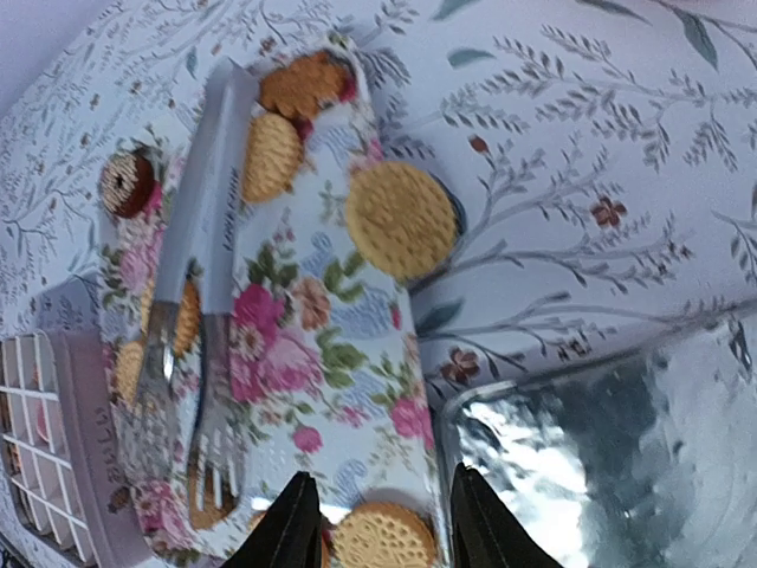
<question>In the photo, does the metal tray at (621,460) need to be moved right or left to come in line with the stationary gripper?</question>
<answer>left</answer>
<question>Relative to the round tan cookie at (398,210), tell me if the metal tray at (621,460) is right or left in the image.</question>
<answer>right</answer>
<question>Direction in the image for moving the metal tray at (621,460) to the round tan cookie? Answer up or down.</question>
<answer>up</answer>
